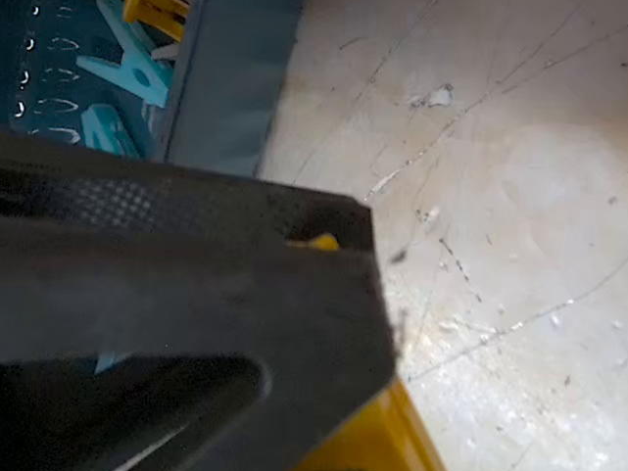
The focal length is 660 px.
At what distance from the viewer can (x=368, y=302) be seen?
0.08 metres

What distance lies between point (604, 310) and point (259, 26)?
12.0cm

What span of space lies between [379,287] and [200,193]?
3.1 cm

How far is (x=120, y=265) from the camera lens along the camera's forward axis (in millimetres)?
70

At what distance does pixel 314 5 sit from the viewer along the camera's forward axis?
21.6 cm

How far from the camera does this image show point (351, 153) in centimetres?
21.7

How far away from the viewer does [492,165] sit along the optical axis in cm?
19.4

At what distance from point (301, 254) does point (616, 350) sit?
0.450 ft

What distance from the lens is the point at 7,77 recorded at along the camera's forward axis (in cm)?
29.0

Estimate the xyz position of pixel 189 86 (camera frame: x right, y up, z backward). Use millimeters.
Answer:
(-32, 37, -167)

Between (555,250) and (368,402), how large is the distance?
122 mm

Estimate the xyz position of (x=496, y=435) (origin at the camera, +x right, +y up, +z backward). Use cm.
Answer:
(5.3, -5.3, -20.7)

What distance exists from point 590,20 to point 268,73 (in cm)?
9.5

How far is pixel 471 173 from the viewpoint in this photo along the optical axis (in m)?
0.20

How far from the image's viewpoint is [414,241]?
210 mm

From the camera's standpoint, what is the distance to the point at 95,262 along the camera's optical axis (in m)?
0.07

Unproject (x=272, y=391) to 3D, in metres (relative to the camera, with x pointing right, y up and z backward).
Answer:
(-0.005, -0.016, -0.079)
